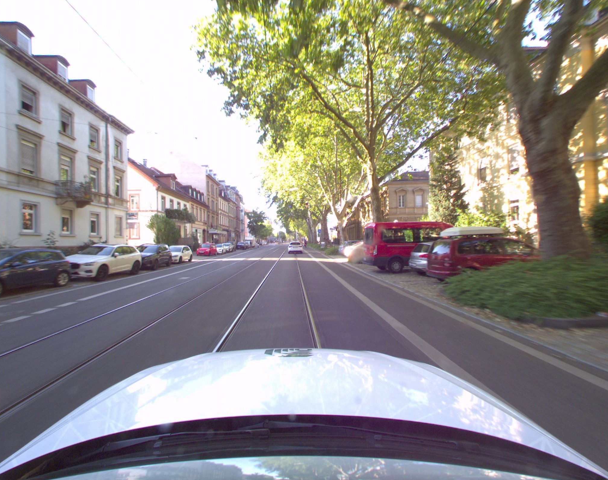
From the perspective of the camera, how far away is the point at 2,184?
47.4 feet

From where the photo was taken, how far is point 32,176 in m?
16.2

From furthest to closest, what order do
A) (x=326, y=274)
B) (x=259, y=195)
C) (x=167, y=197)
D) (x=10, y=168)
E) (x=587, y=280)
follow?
(x=259, y=195) → (x=167, y=197) → (x=10, y=168) → (x=326, y=274) → (x=587, y=280)

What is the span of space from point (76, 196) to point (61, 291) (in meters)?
13.8

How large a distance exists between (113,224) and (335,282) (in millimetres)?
22303

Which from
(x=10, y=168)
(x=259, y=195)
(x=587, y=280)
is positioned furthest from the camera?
(x=259, y=195)

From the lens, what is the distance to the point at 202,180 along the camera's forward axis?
54.7 metres

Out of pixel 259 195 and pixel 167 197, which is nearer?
pixel 167 197

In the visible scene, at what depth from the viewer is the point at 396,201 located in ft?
155

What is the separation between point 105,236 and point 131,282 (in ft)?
49.1

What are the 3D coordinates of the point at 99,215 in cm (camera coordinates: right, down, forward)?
(-1673, -197, 2258)

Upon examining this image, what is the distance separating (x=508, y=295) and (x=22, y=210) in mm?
22749

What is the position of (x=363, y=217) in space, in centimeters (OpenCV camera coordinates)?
(1286, -487, 6470)

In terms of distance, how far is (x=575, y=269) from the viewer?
6672 mm

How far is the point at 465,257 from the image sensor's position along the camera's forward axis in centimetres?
986

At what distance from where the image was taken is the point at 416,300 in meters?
8.10

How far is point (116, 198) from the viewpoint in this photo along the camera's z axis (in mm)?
24419

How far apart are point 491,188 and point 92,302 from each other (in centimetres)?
2791

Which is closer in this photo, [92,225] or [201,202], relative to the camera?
[92,225]

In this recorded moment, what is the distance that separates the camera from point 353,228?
72184mm

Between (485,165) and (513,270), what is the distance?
22619mm

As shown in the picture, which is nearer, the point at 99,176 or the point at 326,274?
the point at 326,274

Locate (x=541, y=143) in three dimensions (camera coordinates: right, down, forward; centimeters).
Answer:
(548, -221, 714)
